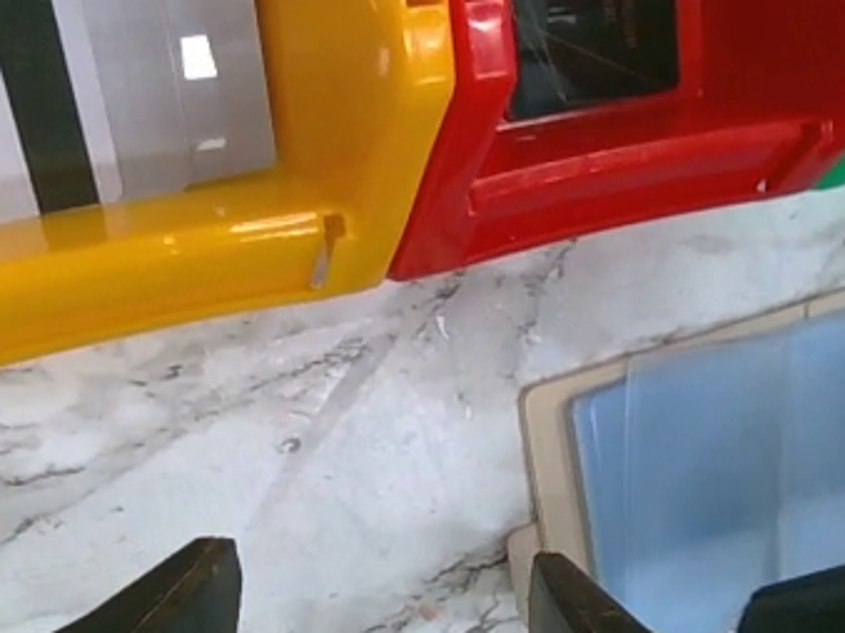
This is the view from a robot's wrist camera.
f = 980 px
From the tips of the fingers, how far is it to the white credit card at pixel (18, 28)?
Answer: Roughly 130 mm.
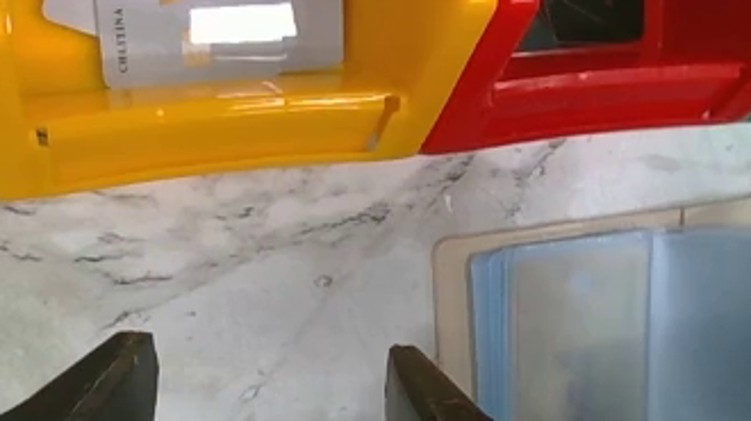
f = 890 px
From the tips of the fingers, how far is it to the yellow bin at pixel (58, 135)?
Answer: Roughly 98 mm.
